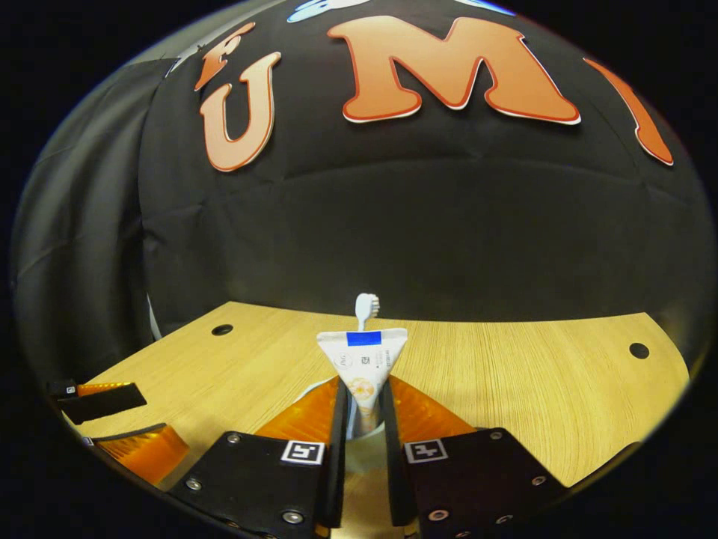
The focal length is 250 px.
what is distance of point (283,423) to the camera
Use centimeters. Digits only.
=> 8.6
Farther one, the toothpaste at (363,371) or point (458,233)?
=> point (458,233)
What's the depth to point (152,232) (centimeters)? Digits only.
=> 54.2
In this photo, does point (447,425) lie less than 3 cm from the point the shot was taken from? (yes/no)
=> no
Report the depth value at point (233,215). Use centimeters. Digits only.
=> 54.7
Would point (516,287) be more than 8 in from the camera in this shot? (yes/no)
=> yes
